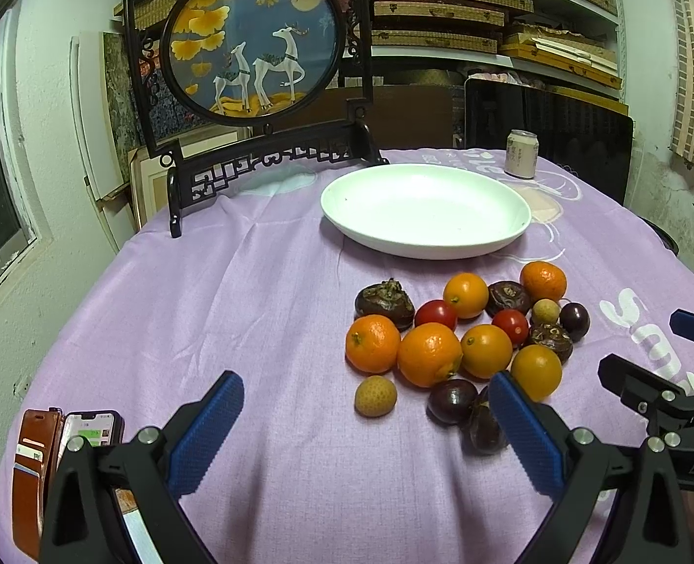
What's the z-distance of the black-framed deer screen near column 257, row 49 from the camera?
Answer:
The camera is 35.9 cm from the black-framed deer screen near column 257, row 49.
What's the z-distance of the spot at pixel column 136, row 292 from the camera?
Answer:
The camera is 30.0 cm from the spot at pixel column 136, row 292.
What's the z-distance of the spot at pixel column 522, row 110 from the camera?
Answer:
The camera is 93.4 cm from the spot at pixel column 522, row 110.
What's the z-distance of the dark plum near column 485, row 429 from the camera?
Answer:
The camera is 13.1 cm from the dark plum near column 485, row 429.
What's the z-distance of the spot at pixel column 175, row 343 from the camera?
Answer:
The camera is 23.4 cm from the spot at pixel column 175, row 343.
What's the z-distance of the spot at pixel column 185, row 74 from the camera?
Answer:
The camera is 33.1 cm from the spot at pixel column 185, row 74.
